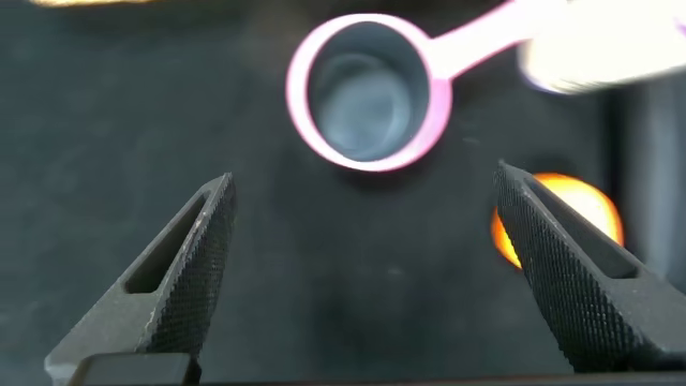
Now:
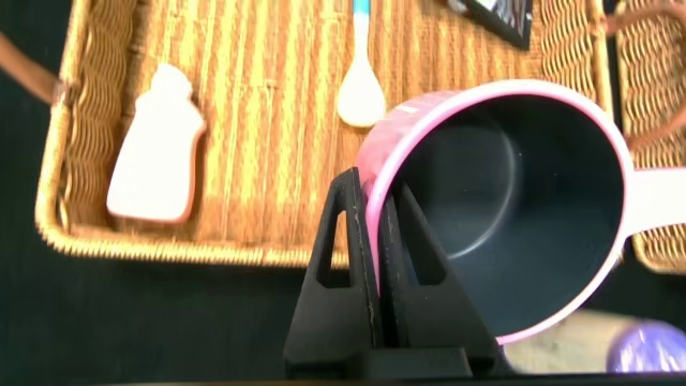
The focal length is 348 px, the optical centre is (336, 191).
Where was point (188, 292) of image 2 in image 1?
[155, 44]
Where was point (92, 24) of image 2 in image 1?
out of view
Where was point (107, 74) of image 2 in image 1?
out of view
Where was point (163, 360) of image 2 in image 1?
[148, 121]
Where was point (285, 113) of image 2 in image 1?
out of view
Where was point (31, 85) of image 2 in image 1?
out of view
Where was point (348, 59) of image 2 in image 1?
out of view
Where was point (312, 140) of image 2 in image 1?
out of view
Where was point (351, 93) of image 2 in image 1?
out of view
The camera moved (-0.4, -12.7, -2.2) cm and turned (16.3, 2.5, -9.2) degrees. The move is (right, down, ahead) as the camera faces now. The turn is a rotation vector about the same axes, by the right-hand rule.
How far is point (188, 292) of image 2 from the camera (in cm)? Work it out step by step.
Match in image 1: (155, 44)
Lens distortion: small
Corrected for the turn = (155, 44) rotated by (-16.3, -2.5, 9.2) degrees = (168, 123)
Shift in y = 123 - 292 = -169 px
Pixels from centre = 123 - 191 = -68 px
Depth = (focal length × move down - pixels from centre × move ahead) / shift = (348 × (-12.7) - (-68) × (-2.2)) / (-169) = (-4419.6 - 149.6) / (-169) = -4569.2 / (-169) = 27.0 cm
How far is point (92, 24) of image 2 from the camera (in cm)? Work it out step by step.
Match in image 1: out of view, so can't triangulate
Depth ≈ 23.3 cm
